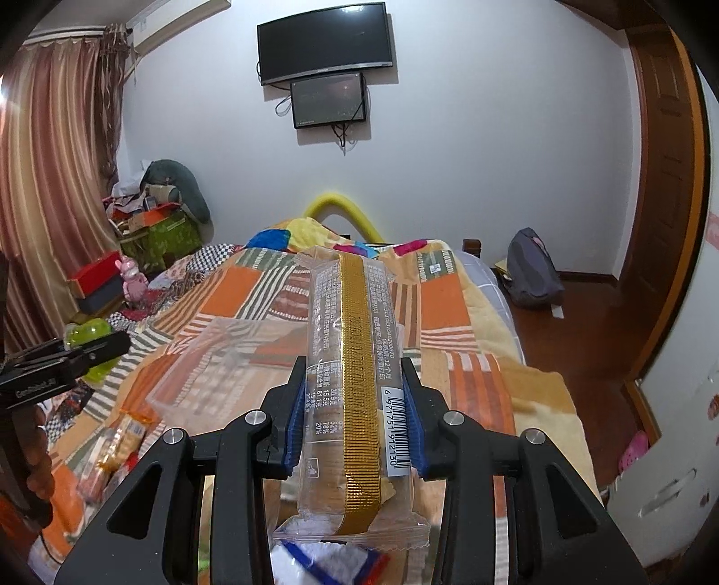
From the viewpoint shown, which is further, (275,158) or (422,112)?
(275,158)

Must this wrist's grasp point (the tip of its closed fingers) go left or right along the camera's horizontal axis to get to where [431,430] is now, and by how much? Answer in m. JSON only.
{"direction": "right", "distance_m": 0.023}

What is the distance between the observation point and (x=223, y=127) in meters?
1.363

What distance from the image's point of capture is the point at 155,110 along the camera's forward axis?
4.208 ft

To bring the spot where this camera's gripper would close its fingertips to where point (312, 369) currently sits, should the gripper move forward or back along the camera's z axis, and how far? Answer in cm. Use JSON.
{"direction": "back", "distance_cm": 2.8}

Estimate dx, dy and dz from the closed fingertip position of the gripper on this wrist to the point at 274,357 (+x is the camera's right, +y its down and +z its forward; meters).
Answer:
(-0.112, 0.048, 0.255)

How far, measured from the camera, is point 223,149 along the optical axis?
4.731 ft

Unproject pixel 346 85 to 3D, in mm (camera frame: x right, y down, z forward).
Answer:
(-27, -1097, 1121)

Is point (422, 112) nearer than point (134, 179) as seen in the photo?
Yes

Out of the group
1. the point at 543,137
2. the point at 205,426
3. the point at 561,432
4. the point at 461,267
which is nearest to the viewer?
the point at 561,432

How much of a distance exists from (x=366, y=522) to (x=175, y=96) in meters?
2.231

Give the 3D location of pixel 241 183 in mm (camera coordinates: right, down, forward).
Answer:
(-695, -729, 1554)

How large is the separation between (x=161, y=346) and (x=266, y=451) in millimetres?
596

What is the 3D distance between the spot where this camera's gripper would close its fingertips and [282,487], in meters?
0.177

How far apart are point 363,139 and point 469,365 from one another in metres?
1.401

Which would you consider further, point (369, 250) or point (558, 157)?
point (558, 157)

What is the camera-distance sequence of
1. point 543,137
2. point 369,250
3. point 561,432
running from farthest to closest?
point 543,137 > point 369,250 > point 561,432

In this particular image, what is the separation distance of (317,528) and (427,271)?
2.153 ft

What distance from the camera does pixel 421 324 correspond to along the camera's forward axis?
1.770ft

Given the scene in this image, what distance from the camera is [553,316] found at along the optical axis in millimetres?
1267

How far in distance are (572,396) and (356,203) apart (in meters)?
1.494

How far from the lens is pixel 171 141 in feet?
4.645

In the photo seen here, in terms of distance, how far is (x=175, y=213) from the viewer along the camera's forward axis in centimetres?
150.1

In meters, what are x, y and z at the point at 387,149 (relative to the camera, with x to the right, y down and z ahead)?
(0.195, -0.812, 1.352)

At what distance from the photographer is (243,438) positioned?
6.7 centimetres

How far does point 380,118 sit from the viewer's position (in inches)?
49.62

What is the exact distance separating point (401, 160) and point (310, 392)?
5.021 feet
